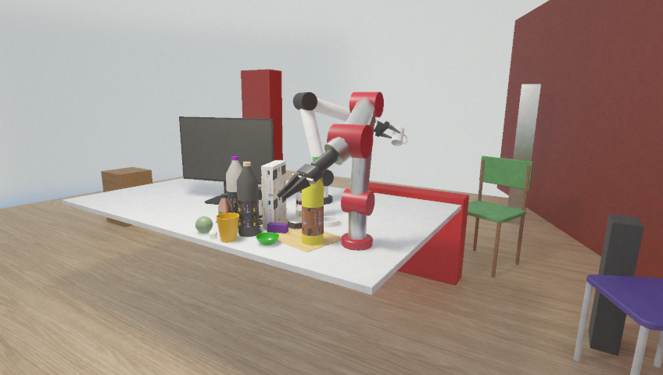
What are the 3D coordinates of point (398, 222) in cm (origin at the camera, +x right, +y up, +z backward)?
(32.3, -16.8, -181.8)

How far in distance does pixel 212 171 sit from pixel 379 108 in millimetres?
1143

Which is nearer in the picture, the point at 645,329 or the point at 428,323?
the point at 645,329

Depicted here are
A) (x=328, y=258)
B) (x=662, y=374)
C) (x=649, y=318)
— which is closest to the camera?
(x=328, y=258)

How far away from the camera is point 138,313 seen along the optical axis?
2.29 m

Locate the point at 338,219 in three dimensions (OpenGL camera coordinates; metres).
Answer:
(0.035, -0.152, -1.762)

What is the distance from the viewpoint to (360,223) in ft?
4.78

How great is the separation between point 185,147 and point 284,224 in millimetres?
915

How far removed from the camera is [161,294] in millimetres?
2528

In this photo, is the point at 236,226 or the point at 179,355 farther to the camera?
the point at 179,355

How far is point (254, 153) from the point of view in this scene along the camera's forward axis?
2047 millimetres

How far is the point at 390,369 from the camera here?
1832 millimetres

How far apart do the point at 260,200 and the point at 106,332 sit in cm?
120.7

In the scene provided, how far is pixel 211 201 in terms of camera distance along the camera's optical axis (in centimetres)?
212.5

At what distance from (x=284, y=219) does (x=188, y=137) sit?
80.3 centimetres

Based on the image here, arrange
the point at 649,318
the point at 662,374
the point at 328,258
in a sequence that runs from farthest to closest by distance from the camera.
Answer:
the point at 662,374 > the point at 649,318 > the point at 328,258

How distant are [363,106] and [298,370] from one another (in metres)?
1.31

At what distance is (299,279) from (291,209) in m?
0.94

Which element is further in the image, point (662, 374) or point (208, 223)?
point (662, 374)

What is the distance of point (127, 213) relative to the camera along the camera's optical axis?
189.8cm

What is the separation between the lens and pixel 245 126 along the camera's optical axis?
2031mm

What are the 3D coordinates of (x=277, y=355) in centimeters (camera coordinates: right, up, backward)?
(-27.3, -86.0, -192.3)

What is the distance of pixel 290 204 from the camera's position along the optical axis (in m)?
2.12
